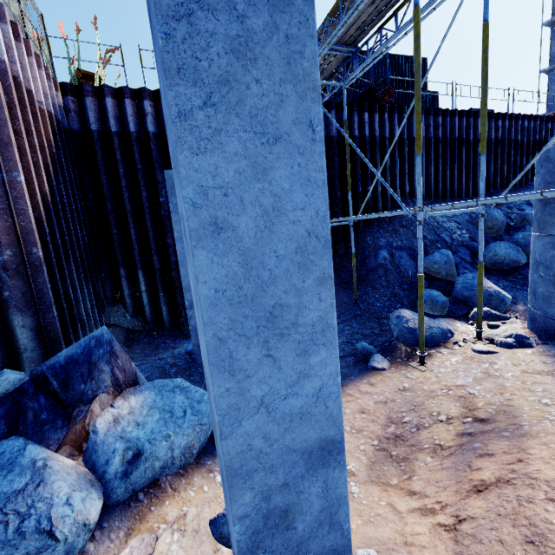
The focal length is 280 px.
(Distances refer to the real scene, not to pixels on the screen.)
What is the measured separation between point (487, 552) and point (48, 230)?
7.68 m

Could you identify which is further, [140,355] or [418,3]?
[140,355]

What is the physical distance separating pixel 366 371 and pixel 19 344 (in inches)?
245

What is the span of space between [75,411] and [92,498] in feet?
3.90

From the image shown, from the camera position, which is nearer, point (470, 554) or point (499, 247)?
point (470, 554)

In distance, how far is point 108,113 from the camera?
803 centimetres

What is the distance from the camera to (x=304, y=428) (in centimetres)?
133

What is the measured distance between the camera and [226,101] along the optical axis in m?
1.02

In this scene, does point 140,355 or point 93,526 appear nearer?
point 93,526

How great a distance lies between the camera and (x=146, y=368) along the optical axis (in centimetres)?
636

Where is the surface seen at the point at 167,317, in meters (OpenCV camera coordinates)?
(-3.68, 1.35, 9.32)

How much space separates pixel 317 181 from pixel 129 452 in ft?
11.6

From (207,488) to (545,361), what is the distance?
198 inches

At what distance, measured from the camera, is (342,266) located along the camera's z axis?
36.6ft

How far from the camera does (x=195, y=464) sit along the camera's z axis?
12.0 ft

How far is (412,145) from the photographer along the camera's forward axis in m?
12.0

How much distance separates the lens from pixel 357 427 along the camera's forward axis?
4.12 m

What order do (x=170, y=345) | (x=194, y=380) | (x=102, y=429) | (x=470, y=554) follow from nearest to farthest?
(x=470, y=554), (x=102, y=429), (x=194, y=380), (x=170, y=345)

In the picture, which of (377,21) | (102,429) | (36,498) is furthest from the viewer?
(377,21)

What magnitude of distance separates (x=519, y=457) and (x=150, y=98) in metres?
11.0

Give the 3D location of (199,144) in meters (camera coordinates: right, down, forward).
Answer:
(-0.29, -0.48, 1.01)

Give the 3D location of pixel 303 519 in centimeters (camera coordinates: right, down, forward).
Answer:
(13, 121, 139)

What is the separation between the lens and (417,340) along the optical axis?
5.80 meters
